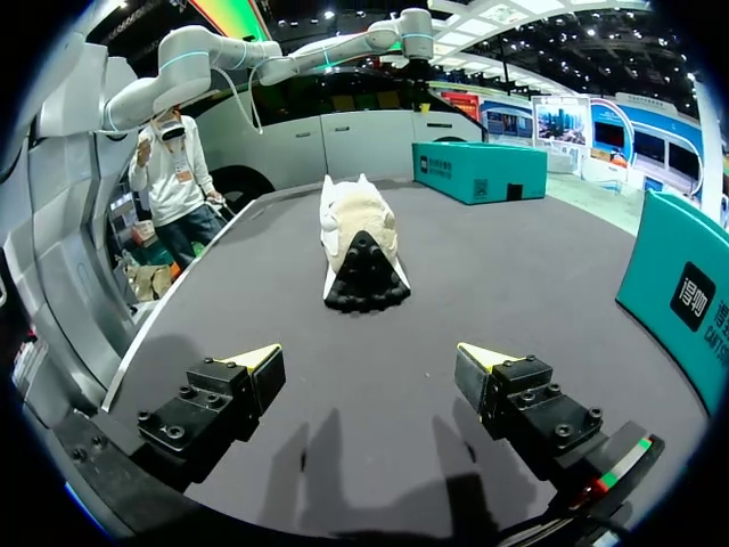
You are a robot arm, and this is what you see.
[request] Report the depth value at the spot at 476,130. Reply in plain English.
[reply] That's 260.3 cm.
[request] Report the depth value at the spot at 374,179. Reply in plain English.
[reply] That's 93.4 cm.
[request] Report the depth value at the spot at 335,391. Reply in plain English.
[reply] That's 16.3 cm.
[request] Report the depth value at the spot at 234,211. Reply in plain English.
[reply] That's 234.9 cm.
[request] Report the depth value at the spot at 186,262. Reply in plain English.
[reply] That's 111.4 cm.
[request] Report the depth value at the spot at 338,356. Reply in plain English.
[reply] That's 19.5 cm.
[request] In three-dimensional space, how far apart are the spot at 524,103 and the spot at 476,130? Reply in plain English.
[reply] Roughly 407.8 cm.
